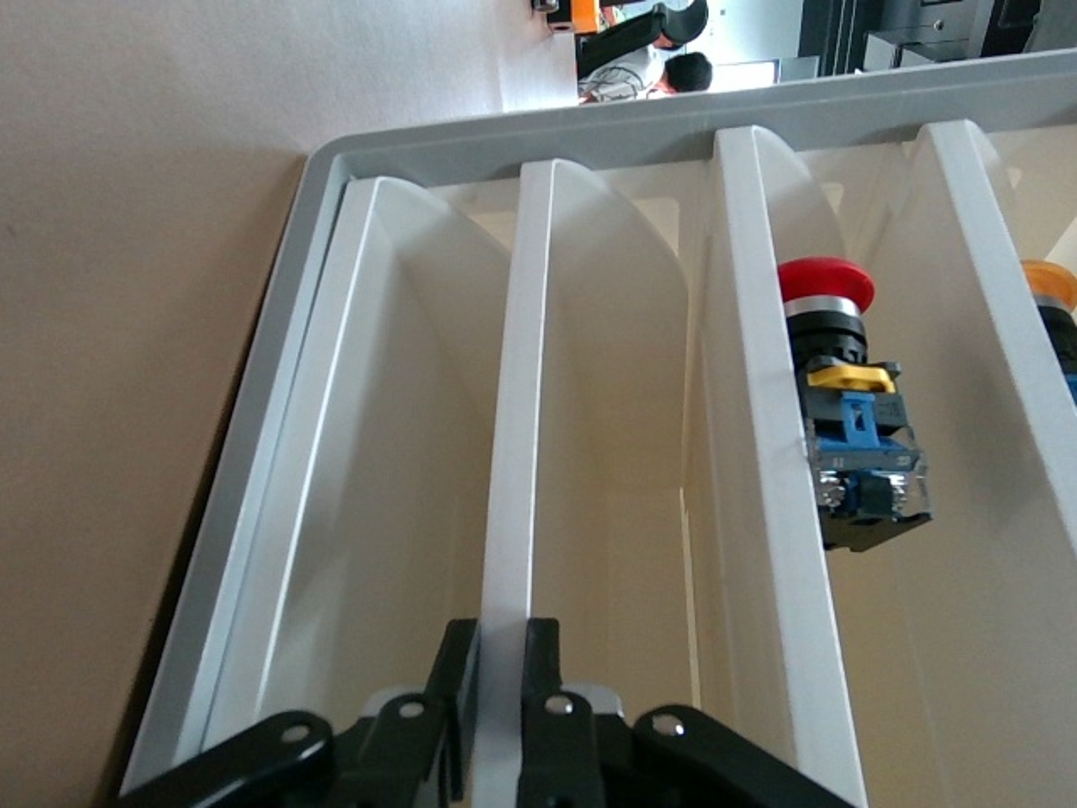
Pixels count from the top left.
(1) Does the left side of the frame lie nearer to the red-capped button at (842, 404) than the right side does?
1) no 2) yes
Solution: 1)
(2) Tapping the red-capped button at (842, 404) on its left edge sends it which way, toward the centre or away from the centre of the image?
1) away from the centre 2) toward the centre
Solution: 1)
